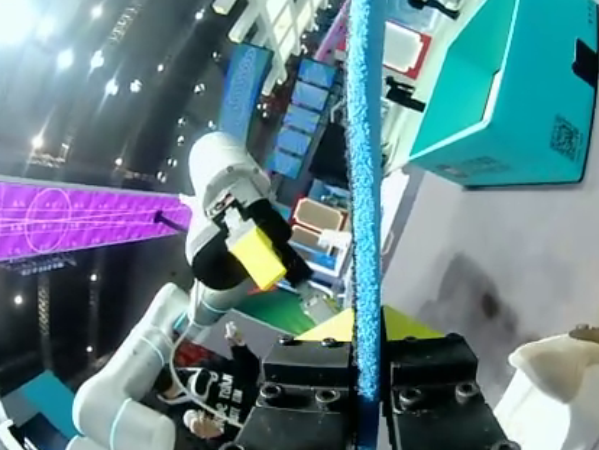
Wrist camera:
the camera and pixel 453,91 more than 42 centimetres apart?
Yep.
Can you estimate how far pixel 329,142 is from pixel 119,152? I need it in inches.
196.9 inches.
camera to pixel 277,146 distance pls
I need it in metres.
7.918 metres.
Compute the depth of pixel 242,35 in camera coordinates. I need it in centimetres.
674.8 centimetres.
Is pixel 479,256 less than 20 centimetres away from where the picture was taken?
Nope.
